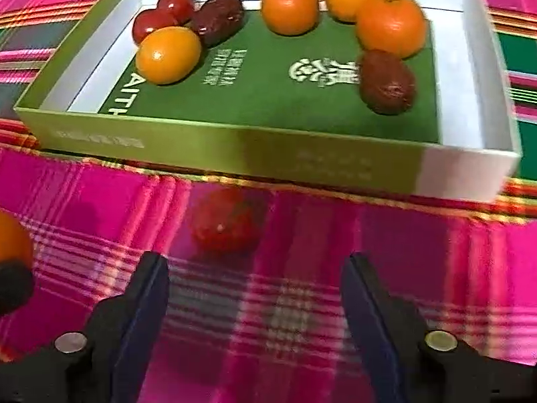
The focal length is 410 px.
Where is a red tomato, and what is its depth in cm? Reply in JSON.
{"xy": [225, 223], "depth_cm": 15.7}
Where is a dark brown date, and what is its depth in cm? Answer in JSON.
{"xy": [218, 18], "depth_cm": 24.0}
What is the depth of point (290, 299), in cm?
15.3
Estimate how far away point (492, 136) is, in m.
0.16
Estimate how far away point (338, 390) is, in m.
0.13
